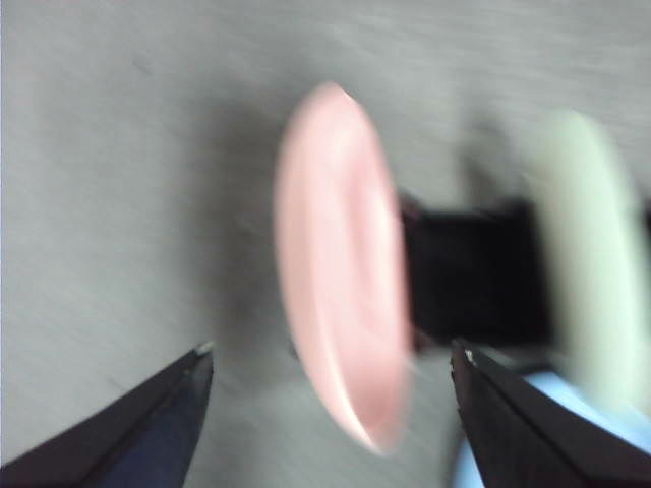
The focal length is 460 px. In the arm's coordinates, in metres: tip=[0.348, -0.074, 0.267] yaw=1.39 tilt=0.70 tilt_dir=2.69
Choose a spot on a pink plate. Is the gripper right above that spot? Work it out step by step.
Pink plate: at (317, 269)
Going straight down, the gripper lands at: (266, 382)
Gap right in the image: about 0.008 m
Gap up in the image: about 0.042 m
Image right, in the arm's axes = (cos(yaw), sin(yaw)) = (cos(1.39), sin(1.39)) = (0.180, 0.984)
Image up, in the arm's axes = (-sin(yaw), cos(yaw)) = (-0.984, 0.180)
Move = gap right * image right + gap up * image up = 0.008 * (0.180, 0.984) + 0.042 * (-0.984, 0.180) = (-0.040, 0.015) m
Target = tip + move = (0.348, -0.074) + (-0.040, 0.015) = (0.308, -0.059) m
Distance to move = sqrt((-0.040)^2 + 0.015^2) = 0.043 m
Lined up (within 0.02 m)? 0.043 >= 0.02, so no
